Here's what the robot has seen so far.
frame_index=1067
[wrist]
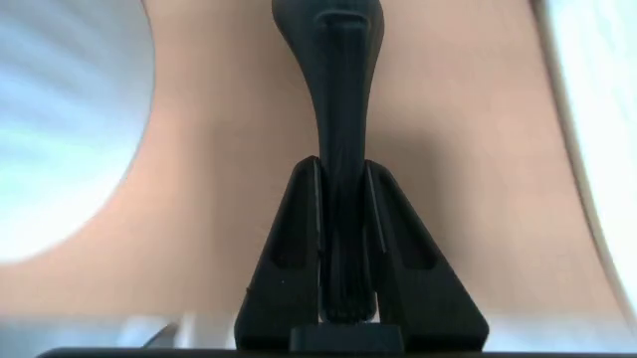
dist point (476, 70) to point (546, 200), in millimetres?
71
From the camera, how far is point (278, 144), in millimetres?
168
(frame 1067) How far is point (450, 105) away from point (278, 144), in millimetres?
89
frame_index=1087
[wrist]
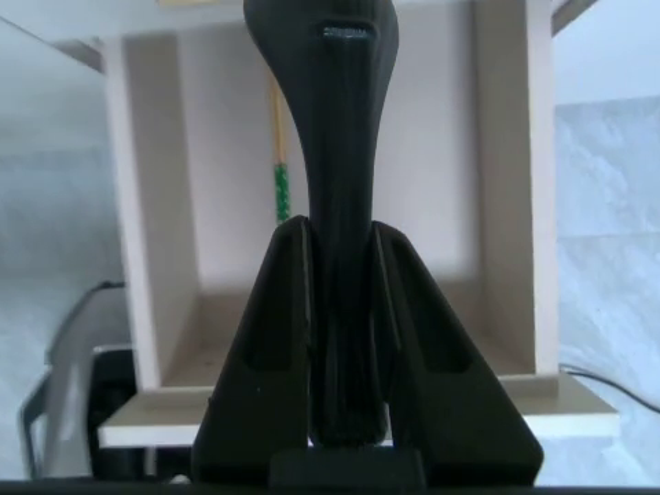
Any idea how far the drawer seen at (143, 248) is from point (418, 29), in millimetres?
362
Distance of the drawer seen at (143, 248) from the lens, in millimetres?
376
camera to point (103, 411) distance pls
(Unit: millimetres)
728
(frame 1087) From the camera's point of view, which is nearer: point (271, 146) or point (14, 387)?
point (271, 146)
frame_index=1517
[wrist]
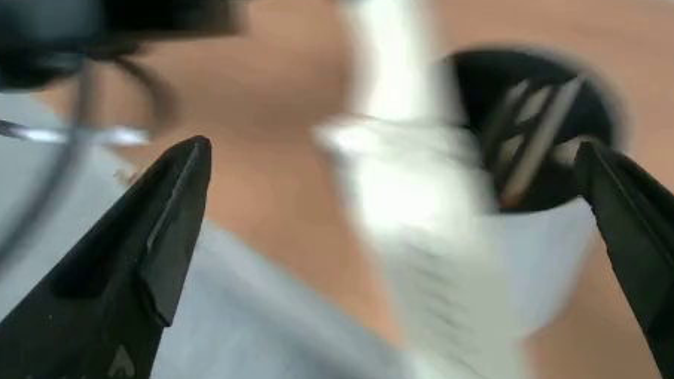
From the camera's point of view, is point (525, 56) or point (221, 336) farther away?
point (221, 336)
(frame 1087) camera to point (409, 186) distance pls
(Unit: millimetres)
507
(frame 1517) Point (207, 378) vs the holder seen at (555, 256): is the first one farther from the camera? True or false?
true
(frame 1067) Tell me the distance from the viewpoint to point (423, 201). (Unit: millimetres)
155
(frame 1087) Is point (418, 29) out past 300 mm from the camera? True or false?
true
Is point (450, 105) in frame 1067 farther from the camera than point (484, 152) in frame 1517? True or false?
false
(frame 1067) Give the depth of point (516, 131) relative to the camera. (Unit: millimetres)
155
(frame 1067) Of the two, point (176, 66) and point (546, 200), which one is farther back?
point (176, 66)
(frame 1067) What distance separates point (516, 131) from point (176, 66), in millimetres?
180
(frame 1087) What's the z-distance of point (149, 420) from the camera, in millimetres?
359
